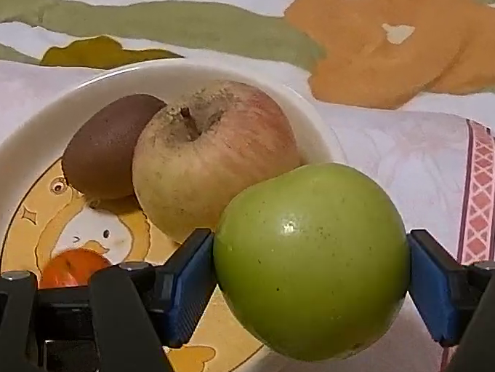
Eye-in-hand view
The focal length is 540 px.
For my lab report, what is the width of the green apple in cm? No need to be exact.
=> around 5 cm
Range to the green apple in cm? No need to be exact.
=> around 12 cm
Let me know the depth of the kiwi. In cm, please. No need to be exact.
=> around 25 cm
